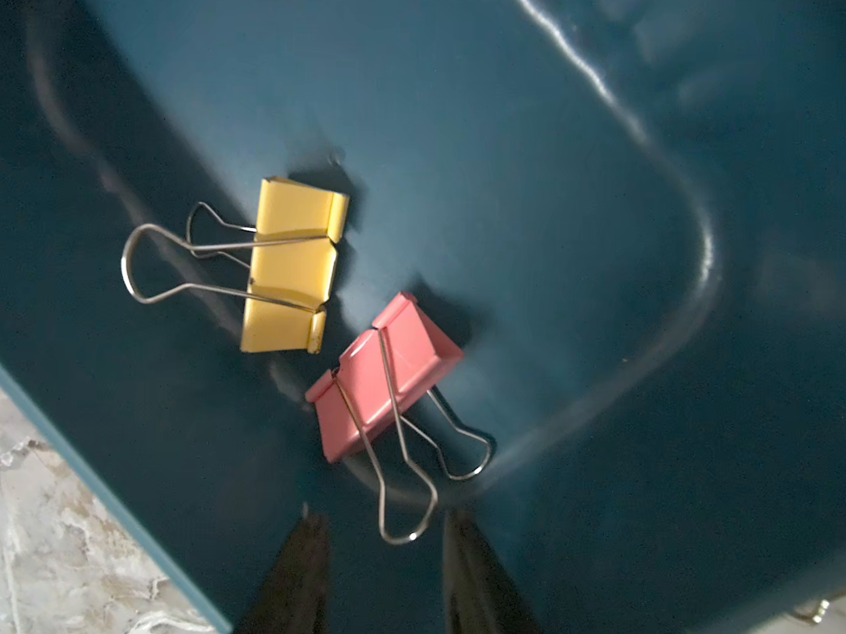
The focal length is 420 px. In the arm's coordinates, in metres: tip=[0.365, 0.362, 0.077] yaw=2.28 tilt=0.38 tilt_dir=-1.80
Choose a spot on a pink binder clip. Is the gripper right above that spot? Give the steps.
Pink binder clip: pixel (402, 356)
Spot straight below the gripper: (425, 424)
Gap right in the picture ≈ -0.005 m
Gap up in the picture ≈ 0.028 m
Picture right, in the arm's axes = (cos(yaw), sin(yaw)) = (cos(2.28), sin(2.28)) = (-0.651, 0.759)
Picture up, in the arm's axes = (-sin(yaw), cos(yaw)) = (-0.759, -0.651)
Move = gap right * picture right + gap up * picture up = -0.005 * (-0.651, 0.759) + 0.028 * (-0.759, -0.651) = (-0.018, -0.022) m
Target = tip + move = (0.365, 0.362) + (-0.018, -0.022) = (0.347, 0.340) m
Length of the move = sqrt((-0.018)^2 + (-0.022)^2) = 0.028 m
Lined up (within 0.02 m)? 0.028 >= 0.02, so no
